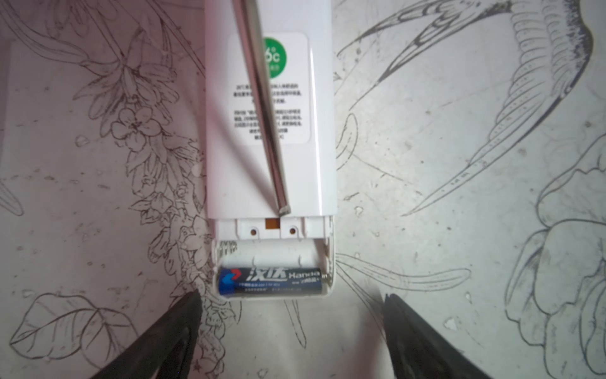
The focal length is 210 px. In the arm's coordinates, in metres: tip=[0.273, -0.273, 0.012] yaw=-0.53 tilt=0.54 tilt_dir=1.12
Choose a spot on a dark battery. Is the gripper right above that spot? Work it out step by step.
Dark battery: at (272, 280)
Going straight down, the gripper lands at: (289, 303)
Offset right in the image ≈ -0.008 m
Offset up in the image ≈ 0.013 m
Image right, in the arm's axes = (cos(yaw), sin(yaw)) = (cos(-0.53), sin(-0.53)) = (0.863, -0.506)
Image up, in the arm's axes = (-sin(yaw), cos(yaw)) = (0.506, 0.863)
Move = offset right × image right + offset up × image up = -0.008 × (0.863, -0.506) + 0.013 × (0.506, 0.863) = (0.000, 0.015) m
Target = tip + move = (0.273, -0.273) + (0.000, 0.015) = (0.273, -0.258) m
Distance to move = √(0.000² + 0.015²) = 0.015 m
Lined up (within 0.02 m)? 0.015 < 0.02, so yes
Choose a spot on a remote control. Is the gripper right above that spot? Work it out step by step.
Remote control: at (236, 180)
Going straight down, the gripper lands at: (289, 303)
Offset right in the image ≈ -0.021 m
Offset up in the image ≈ 0.052 m
Image right, in the arm's axes = (cos(yaw), sin(yaw)) = (cos(-0.53), sin(-0.53)) = (0.863, -0.506)
Image up, in the arm's axes = (-sin(yaw), cos(yaw)) = (0.506, 0.863)
Move = offset right × image right + offset up × image up = -0.021 × (0.863, -0.506) + 0.052 × (0.506, 0.863) = (0.008, 0.056) m
Target = tip + move = (0.273, -0.273) + (0.008, 0.056) = (0.281, -0.217) m
Distance to move = √(0.008² + 0.056²) = 0.057 m
Lined up (within 0.02 m)? 0.057 ≥ 0.02, so no
